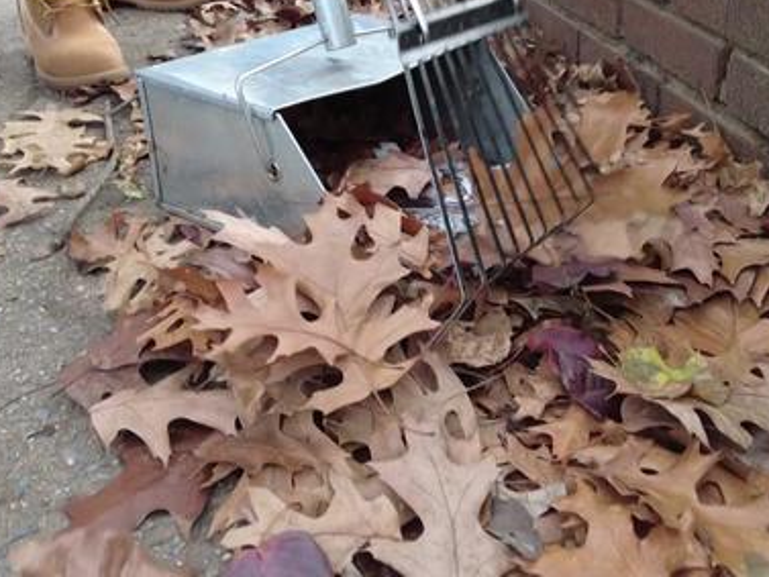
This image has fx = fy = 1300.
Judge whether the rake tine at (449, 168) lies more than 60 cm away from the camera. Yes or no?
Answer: Yes
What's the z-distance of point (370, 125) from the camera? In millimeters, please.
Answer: 1454 mm
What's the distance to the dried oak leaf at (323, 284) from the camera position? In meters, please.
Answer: 1.107 m
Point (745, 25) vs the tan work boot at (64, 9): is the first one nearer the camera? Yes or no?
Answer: Yes
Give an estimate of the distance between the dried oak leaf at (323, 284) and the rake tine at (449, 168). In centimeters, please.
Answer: 14.6 cm
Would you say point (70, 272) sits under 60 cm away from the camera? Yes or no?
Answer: No
